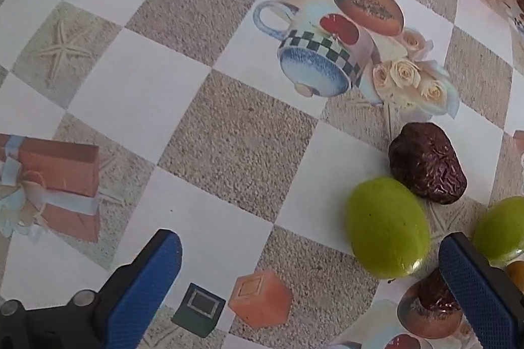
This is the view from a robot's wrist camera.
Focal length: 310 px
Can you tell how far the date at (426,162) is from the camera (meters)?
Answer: roughly 0.144 m
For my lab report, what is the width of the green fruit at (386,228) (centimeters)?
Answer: roughly 3.9 cm
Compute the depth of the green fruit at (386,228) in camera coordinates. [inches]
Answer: roughly 5.0 in
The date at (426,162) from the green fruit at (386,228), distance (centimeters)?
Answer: roughly 4.0 cm
